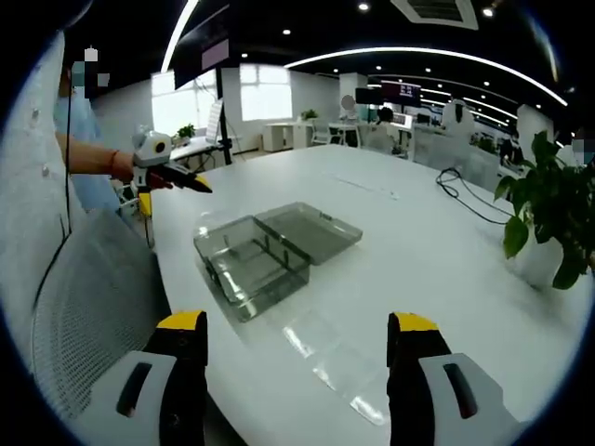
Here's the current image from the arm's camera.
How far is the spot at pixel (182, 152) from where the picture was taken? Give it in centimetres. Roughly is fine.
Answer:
~81 centimetres.
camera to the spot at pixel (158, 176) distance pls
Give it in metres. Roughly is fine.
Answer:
~0.32 metres.
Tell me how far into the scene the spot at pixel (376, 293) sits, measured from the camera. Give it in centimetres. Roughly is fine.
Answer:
~25 centimetres.
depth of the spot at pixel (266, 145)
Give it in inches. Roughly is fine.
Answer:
~187 inches.
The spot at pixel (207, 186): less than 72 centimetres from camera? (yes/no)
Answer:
Yes.
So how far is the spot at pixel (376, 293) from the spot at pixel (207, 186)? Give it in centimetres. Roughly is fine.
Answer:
~36 centimetres.
